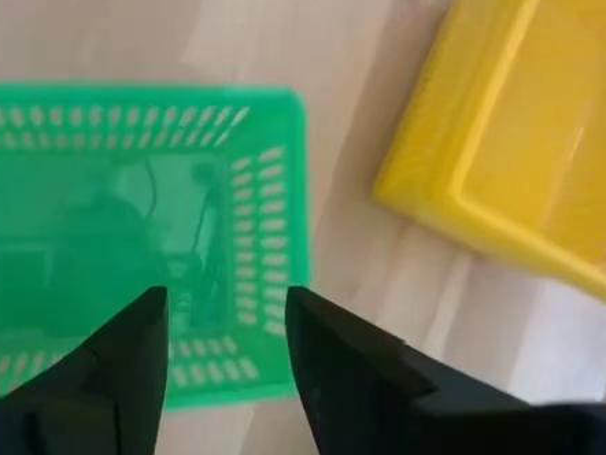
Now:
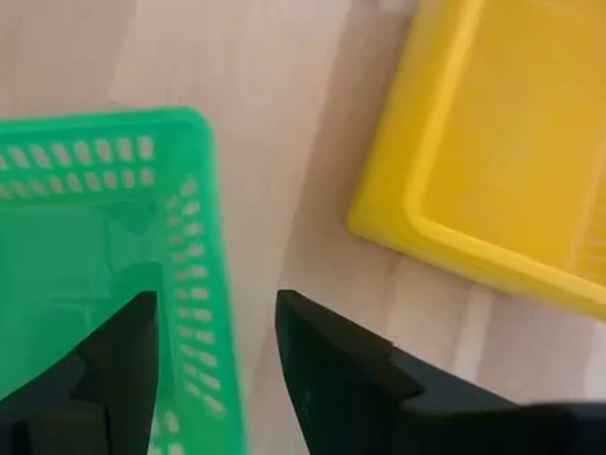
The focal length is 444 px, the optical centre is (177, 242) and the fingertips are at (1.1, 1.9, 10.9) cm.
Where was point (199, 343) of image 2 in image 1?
[266, 282]
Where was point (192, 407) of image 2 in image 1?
[250, 332]
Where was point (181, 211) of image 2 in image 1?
[259, 172]
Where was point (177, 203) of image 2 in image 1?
[252, 164]
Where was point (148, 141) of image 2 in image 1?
[237, 111]
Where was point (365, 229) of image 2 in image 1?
[391, 199]
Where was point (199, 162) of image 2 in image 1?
[292, 134]
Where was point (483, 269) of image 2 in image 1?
[488, 240]
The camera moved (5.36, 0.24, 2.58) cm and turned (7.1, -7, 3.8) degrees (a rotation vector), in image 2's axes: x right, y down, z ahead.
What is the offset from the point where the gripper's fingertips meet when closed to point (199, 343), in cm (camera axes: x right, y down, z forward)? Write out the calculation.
In image 1: (266, 282)
Lens distortion: small
Corrected for the turn = (266, 282) rotated by (-7.1, 7, -3.8) degrees = (331, 333)
Parallax in x = 331 - 199 = 132 px
Pixels from centre = 331 - 177 = 154 px
Depth = (focal length * move right - pixels from centre * move ahead) / parallax = (444 * 5.36 - 154 * 2.58) / 132 = (2379.84 - 397.32) / 132 = 1982.52 / 132 = 15.0 cm
Right of the camera = (x - centre x) * depth / focal length = (199 - 177) * 15.0 / 444 = 0.7 cm
Down from the camera = (y - centre y) * depth / focal length = (343 - 242) * 15.0 / 444 = 3.4 cm
From the fingertips = (right, down, depth) - fingertips = (0.7, 3.4, 15.0) - (1.1, 1.9, 10.9) = (-0.4, 1.5, 4.1) cm
Between the fingers? no
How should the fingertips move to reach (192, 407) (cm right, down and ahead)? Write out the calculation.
In image 1: (250, 332)
Lens distortion: small
Corrected for the turn = (250, 332) rotated by (-7.1, 7, -3.8) degrees = (319, 387)
Parallax in x = 319 - 192 = 127 px
Pixels from centre = 319 - 177 = 142 px
Depth = (focal length * move right - pixels from centre * move ahead) / parallax = (444 * 5.36 - 142 * 2.58) / 127 = (2379.84 - 366.36) / 127 = 2013.48 / 127 = 15.9 cm
Right of the camera = (x - centre x) * depth / focal length = (192 - 177) * 15.9 / 444 = 0.5 cm
Down from the camera = (y - centre y) * depth / focal length = (407 - 242) * 15.9 / 444 = 5.9 cm
From the fingertips = (right, down, depth) - fingertips = (0.5, 5.9, 15.9) - (1.1, 1.9, 10.9) = (-0.6, 4.0, 5.0) cm
Between the fingers? no
